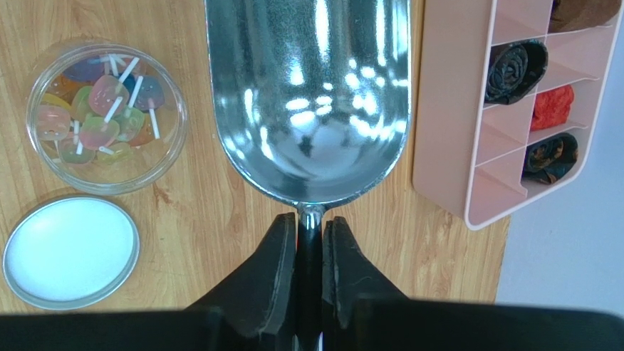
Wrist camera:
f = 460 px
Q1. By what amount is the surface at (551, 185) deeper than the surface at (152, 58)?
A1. ~238 mm

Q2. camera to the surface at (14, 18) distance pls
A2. ~255 mm

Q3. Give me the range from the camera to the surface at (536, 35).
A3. ~444 mm

